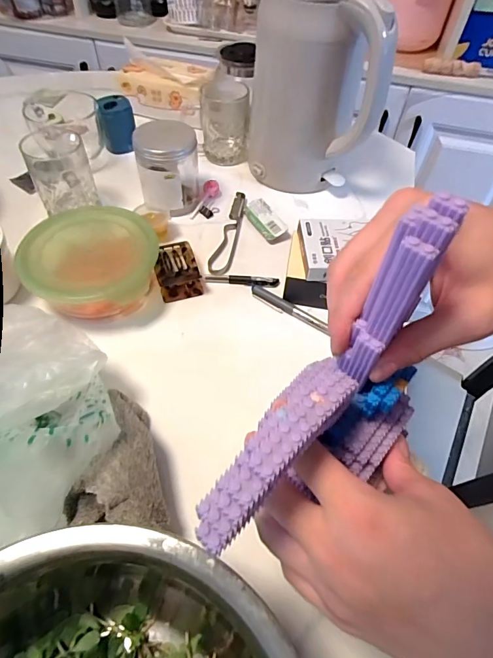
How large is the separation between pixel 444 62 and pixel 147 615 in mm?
1000

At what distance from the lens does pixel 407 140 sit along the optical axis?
0.896 meters

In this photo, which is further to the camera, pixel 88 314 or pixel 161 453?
pixel 88 314

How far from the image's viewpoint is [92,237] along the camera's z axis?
0.464 metres

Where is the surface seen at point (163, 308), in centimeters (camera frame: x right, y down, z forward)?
(-9.9, -2.4, 47.2)

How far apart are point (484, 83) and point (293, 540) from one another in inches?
37.55

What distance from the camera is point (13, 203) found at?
0.594 meters

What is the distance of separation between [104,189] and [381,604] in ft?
1.999

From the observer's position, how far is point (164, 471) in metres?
0.355

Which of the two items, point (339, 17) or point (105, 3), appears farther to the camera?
point (105, 3)

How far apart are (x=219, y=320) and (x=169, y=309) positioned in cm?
6.2

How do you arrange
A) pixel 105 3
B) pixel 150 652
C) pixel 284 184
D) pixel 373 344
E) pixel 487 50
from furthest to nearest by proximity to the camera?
1. pixel 105 3
2. pixel 487 50
3. pixel 284 184
4. pixel 150 652
5. pixel 373 344

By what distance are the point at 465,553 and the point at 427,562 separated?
0.055 feet

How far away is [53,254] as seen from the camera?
0.441m

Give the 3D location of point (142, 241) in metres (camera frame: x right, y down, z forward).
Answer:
(-0.124, -0.104, 0.471)

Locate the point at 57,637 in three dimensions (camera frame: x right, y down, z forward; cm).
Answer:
(-13.2, 21.5, 27.7)

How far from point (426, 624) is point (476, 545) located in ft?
0.129

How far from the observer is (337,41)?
18.00 inches

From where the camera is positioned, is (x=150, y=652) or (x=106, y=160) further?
(x=106, y=160)

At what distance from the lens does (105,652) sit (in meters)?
0.276

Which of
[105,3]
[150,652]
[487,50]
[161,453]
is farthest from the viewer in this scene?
[105,3]

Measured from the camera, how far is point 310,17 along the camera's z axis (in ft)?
1.453

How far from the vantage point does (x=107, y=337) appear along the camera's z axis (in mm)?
438
